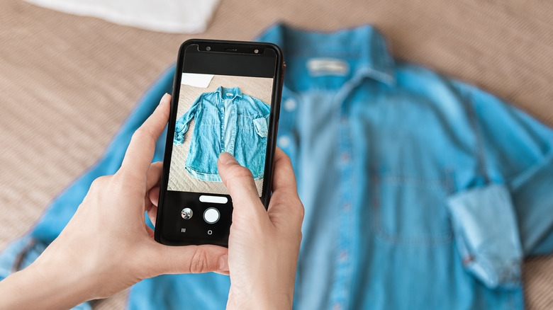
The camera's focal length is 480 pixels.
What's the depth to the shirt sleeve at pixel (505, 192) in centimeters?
~54.8 cm
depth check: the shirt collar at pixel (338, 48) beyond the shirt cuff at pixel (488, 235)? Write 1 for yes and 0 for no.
1
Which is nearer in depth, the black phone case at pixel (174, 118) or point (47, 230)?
the black phone case at pixel (174, 118)
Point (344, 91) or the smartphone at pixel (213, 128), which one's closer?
the smartphone at pixel (213, 128)
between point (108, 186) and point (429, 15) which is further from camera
point (429, 15)
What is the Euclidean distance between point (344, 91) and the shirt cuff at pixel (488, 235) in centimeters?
~23.9 cm
